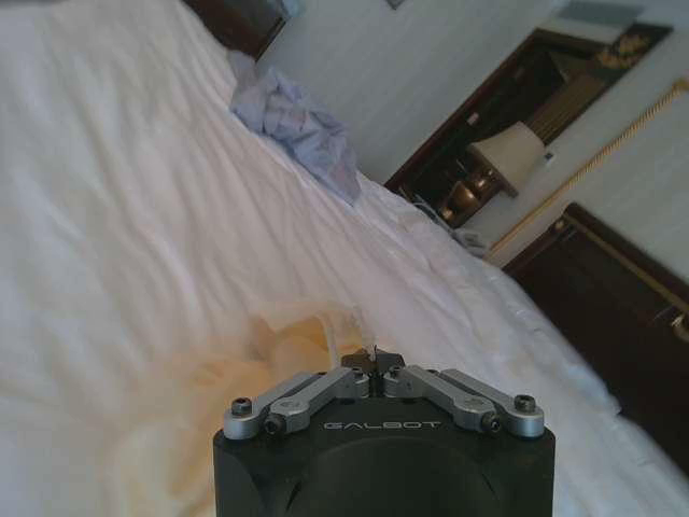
Query: nearer the camera? point x=31, y=42 or point x=135, y=378
Reply in plain English.
Result: Looking at point x=31, y=42 and point x=135, y=378, the camera sits closer to point x=135, y=378.
Query: What distance separates point x=650, y=391 from the camera (metres)? Reply in plain English.
Result: The range from the camera to point x=650, y=391 is 1.630 metres.
Query: Give me the range from the camera to point x=520, y=165. In metres, please. Reply in plain English.
Result: From the lens, point x=520, y=165 is about 2.426 metres away.
